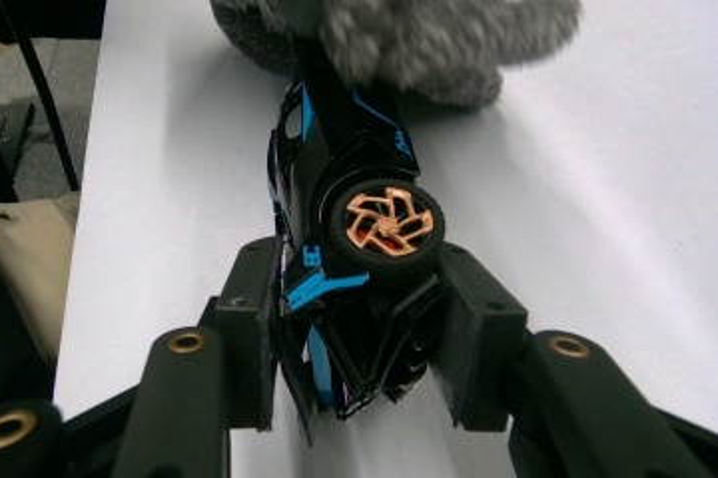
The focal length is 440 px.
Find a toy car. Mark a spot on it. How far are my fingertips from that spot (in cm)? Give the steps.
Where the fingertips would meet: at (340, 264), depth ≈ 11.2 cm
Toy car: at (358, 220), depth ≈ 7.5 cm
Ahead = object depth - fingertip depth = 7.5 - 11.2 = -3.7 cm
Right of the fingertips ≈ 0.0 cm
Down from the fingertips ≈ -1.0 cm
Total distance = √(ahead² + right² + down²) = √((-3.7)² + 0.0² + (-1.0)²) = 3.8 cm
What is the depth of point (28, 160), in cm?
115.2
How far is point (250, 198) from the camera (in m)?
0.175
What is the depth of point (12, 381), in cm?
20.6
